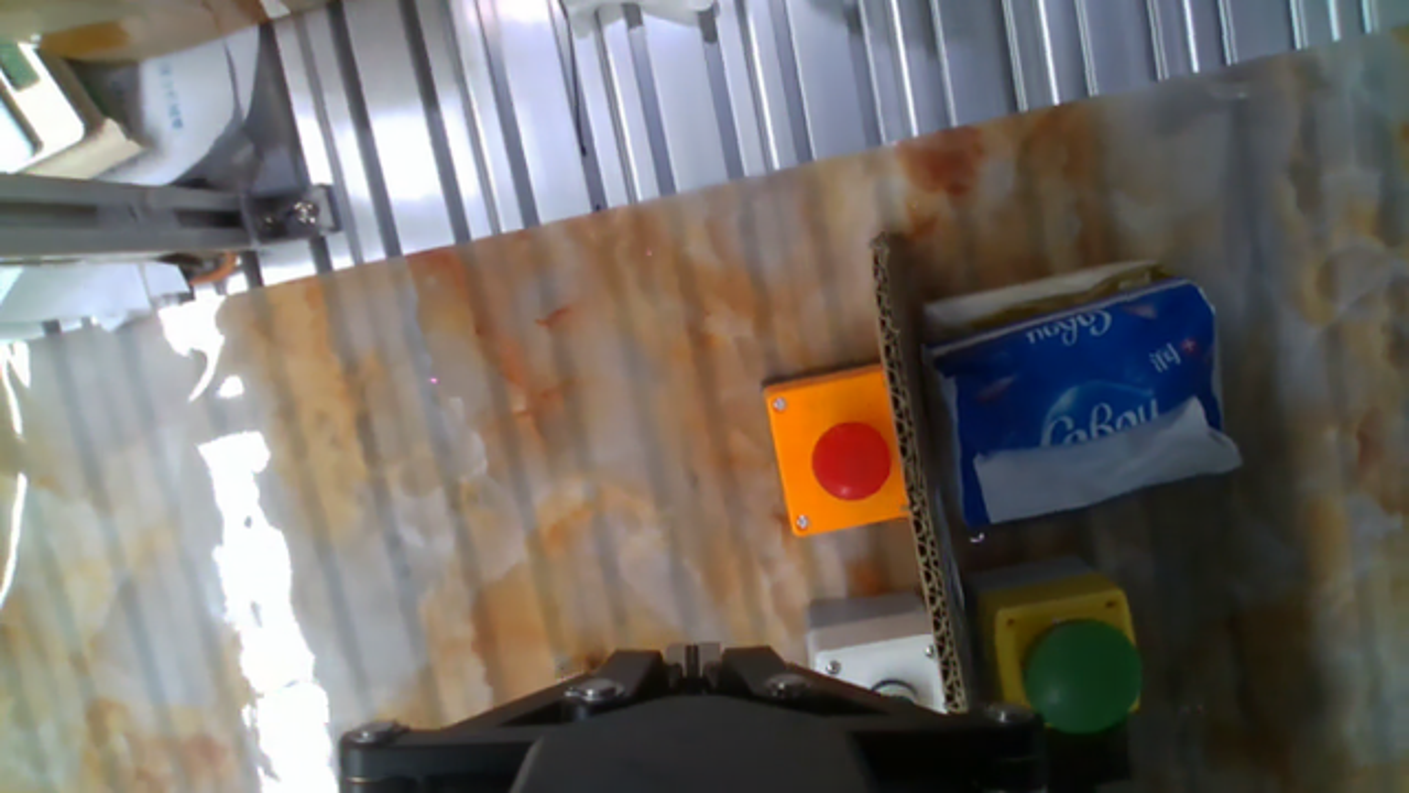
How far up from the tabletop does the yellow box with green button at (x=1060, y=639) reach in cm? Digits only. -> 9.2
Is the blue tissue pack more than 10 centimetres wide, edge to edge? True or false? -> True.
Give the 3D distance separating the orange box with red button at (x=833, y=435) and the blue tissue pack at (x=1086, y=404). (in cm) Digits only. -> 12.6
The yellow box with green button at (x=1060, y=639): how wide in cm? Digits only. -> 7.5
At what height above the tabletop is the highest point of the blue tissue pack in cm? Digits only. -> 8.9
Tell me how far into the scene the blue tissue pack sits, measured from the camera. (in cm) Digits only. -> 49.5
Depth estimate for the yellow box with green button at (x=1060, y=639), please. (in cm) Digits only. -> 51.4
